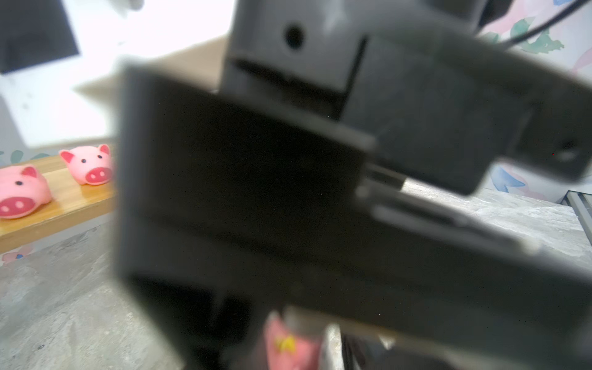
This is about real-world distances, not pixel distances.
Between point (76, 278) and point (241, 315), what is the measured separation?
0.417 m

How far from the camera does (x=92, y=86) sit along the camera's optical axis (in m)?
0.061

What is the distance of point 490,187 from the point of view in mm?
517

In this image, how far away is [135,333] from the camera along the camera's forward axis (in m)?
0.235

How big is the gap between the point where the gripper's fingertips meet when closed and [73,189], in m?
0.220

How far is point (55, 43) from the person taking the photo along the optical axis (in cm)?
5.8

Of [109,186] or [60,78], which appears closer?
[60,78]

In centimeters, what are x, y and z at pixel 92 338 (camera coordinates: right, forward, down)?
(-22.4, 23.2, 15.8)

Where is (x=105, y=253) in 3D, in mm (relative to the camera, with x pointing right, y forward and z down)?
(-312, 346, 102)

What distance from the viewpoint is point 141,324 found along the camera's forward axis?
24.2 cm

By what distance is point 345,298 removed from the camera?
0.104 feet

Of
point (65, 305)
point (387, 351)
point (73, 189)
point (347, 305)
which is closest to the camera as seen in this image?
point (347, 305)

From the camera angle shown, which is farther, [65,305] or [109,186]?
[65,305]

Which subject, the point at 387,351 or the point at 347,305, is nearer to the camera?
the point at 347,305

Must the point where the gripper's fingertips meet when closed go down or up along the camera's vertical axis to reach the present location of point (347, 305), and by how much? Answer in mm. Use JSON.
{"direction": "up", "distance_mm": 34}

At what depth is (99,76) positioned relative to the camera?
0.061 metres

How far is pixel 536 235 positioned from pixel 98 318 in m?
0.643

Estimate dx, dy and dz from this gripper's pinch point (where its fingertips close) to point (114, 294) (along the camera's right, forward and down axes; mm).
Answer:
(-239, 183, 84)

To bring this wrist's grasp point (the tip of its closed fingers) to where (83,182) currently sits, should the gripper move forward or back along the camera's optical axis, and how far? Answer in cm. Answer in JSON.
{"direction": "forward", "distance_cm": 9.1}

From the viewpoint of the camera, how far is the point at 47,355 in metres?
0.219

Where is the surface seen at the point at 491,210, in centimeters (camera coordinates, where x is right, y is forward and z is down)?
(38.7, 40.0, 4.0)

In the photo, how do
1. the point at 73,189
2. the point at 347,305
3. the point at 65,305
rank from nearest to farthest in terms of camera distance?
the point at 347,305 < the point at 73,189 < the point at 65,305

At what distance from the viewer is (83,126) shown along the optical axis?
6.5 cm

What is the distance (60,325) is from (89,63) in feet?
1.122

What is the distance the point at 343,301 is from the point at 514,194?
0.626 metres

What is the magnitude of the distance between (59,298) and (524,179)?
894 millimetres

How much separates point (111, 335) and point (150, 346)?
0.175 ft
